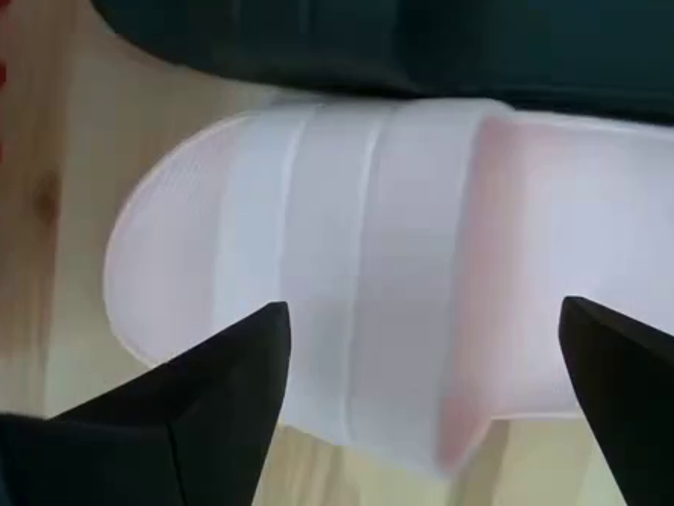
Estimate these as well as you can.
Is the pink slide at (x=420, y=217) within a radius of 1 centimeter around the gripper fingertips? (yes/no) no
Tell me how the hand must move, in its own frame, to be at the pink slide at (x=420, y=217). left 2 mm, up 20 mm, forward 15 mm
